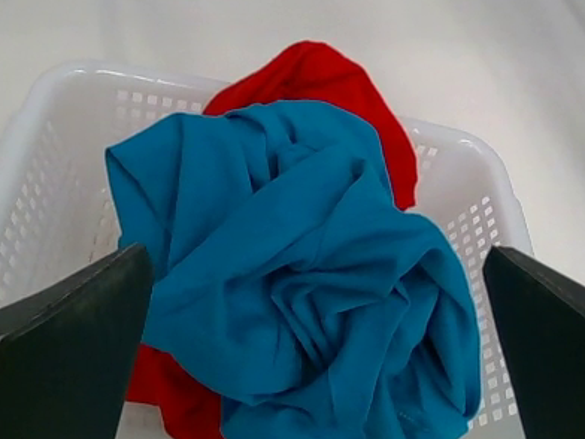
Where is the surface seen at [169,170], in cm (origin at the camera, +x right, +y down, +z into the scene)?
(-6.7, -2.7, 32.2)

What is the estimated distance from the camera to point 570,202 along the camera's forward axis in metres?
0.598

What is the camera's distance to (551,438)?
110mm

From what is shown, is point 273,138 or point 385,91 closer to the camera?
point 273,138

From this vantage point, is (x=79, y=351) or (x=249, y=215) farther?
(x=249, y=215)

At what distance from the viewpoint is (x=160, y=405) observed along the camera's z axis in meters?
0.363

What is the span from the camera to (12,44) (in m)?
0.542

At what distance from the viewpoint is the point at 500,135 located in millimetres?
631

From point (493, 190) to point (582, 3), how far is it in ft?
1.929

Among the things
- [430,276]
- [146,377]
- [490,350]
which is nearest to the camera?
[430,276]

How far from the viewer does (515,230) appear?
415 mm

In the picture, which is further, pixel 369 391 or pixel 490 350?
pixel 490 350

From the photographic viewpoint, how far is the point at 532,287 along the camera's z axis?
0.119m

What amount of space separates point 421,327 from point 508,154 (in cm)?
39.2

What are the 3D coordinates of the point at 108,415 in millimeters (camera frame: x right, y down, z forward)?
(-38, 41, 125)

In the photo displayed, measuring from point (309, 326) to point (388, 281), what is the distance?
5.2 cm

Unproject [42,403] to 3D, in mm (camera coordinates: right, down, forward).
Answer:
(-40, 29, 97)

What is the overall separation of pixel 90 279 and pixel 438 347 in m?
0.219

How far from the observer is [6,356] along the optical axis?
8.6 centimetres

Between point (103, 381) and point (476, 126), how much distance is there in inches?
22.81

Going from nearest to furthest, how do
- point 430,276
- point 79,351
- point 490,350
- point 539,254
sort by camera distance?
point 79,351, point 430,276, point 490,350, point 539,254

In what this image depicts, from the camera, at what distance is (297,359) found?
0.294 m

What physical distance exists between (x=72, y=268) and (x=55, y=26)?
0.271m
